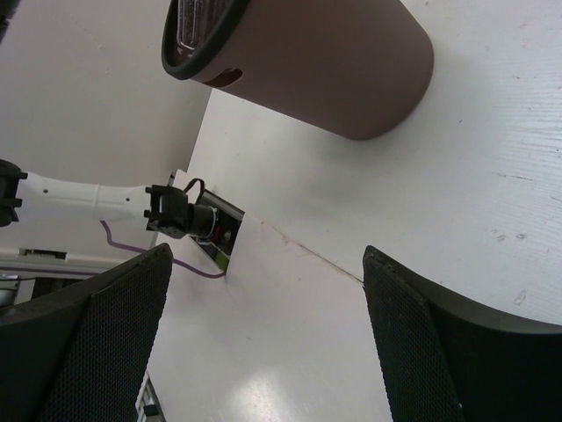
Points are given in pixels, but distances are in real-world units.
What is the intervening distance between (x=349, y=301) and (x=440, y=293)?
33.8 cm

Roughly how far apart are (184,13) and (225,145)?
1.399 feet

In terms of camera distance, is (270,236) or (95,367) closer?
(95,367)

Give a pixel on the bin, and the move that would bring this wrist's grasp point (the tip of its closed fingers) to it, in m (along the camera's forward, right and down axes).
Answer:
(342, 61), offset (0.167, 0.063, -0.159)

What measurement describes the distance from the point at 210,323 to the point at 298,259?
0.27 meters

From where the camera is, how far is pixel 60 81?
757mm

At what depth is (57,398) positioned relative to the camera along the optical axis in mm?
75

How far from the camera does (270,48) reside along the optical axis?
0.28 metres

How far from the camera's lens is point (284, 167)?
0.57 m

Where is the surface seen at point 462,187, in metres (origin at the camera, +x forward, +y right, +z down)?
(0.338, 0.179, -0.028)

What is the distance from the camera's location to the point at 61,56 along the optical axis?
2.445 feet

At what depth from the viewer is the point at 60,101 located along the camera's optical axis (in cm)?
76.9

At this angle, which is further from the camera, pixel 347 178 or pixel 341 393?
pixel 347 178

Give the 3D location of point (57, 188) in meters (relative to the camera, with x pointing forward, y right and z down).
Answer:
(0.543, -0.357, -0.044)

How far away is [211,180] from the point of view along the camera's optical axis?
2.549 feet

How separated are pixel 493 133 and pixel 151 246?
91.9 centimetres

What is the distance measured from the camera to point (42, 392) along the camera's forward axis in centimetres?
7.1

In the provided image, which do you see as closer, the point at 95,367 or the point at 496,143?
the point at 95,367
